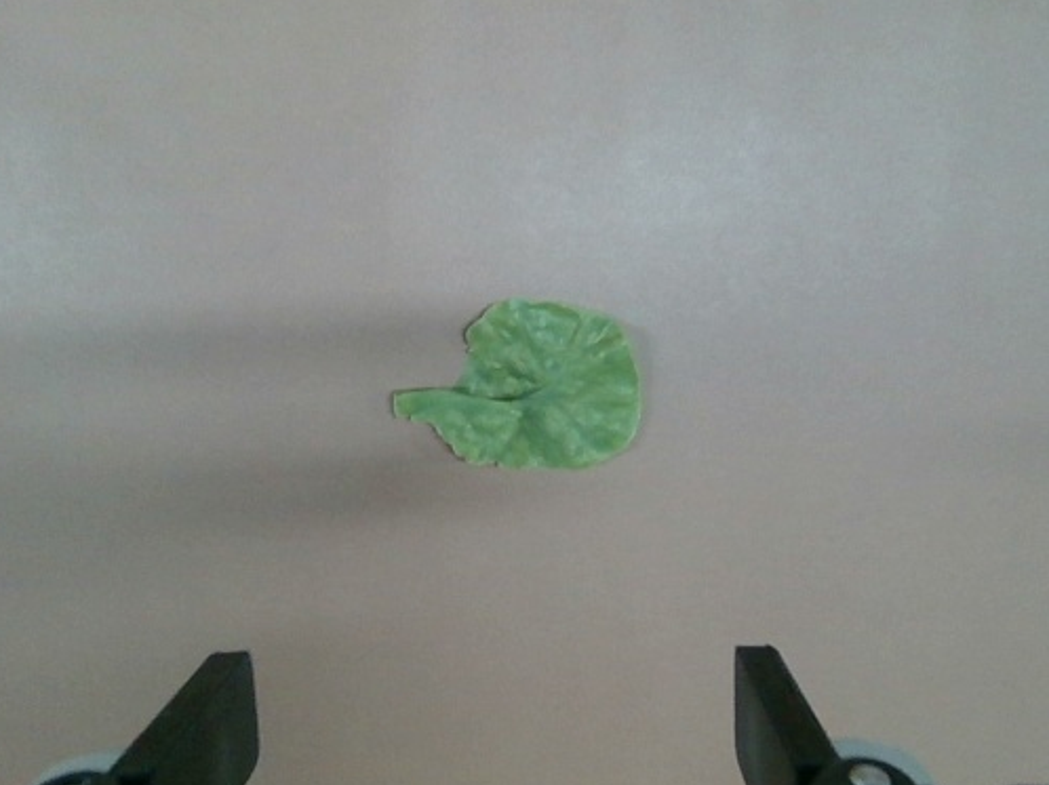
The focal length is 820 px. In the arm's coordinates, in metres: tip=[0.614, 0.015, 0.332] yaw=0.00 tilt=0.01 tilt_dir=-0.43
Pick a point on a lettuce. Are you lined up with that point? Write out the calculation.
Lettuce: pixel (536, 386)
Spot straight below the gripper: (523, 397)
Offset right in the picture ≈ 0.008 m
Offset up in the picture ≈ 0.006 m
Picture right, in the arm's axes = (cos(yaw), sin(yaw)) = (cos(0.00), sin(0.00)) = (1.000, 0.000)
Picture up, in the arm's axes = (-sin(yaw), cos(yaw)) = (0.000, 1.000)
Move = offset right × picture right + offset up × picture up = 0.008 × (1.000, 0.000) + 0.006 × (0.000, 1.000) = (0.008, 0.006) m
Goal = tip + move = (0.614, 0.015) + (0.008, 0.006) = (0.622, 0.021) m
Distance to move = √(0.008² + 0.006²) = 0.010 m
Lined up (within 0.02 m)? 0.010 < 0.02, so yes
